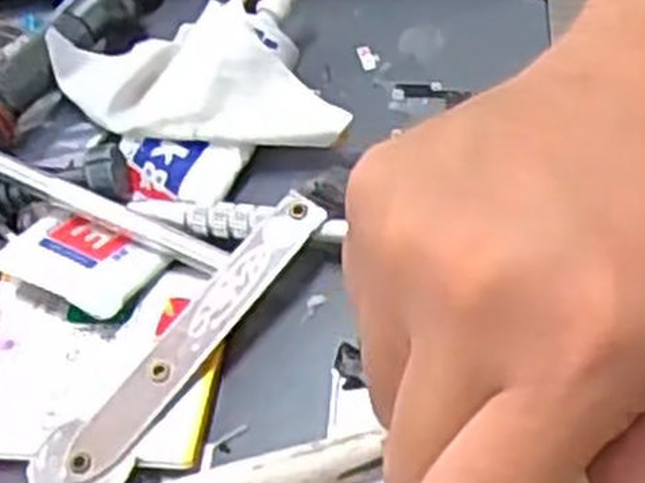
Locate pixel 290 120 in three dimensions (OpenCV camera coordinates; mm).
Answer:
(-10, -38, 331)

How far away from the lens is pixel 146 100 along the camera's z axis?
345 millimetres

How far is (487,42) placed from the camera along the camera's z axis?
1.179 feet

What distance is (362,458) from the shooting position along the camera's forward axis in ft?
0.883

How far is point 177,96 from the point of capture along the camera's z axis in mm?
343

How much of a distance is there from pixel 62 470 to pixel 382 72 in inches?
6.52

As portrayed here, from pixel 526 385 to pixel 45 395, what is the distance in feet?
0.509

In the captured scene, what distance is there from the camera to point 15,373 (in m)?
0.306

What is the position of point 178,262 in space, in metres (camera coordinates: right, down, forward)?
(-0.042, 0.006, 0.317)

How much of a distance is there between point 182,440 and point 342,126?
0.107 metres

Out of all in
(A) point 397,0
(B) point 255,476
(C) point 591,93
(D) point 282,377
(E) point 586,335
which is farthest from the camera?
(A) point 397,0

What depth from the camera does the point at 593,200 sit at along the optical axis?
0.203m

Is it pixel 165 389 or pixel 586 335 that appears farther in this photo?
pixel 165 389

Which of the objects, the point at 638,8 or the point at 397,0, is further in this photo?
the point at 397,0

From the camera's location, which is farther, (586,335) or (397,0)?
(397,0)

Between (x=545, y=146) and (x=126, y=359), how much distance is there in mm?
143

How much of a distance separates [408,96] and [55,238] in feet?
0.398

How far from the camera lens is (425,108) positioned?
345 millimetres

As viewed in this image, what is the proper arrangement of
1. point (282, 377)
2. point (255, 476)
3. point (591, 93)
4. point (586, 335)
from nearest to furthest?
point (586, 335) < point (591, 93) < point (255, 476) < point (282, 377)

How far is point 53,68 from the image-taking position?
0.360m

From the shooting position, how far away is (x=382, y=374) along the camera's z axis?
0.768ft

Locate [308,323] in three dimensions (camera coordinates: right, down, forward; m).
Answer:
(-0.004, 0.024, 0.306)

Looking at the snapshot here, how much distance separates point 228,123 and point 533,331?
16.7 centimetres
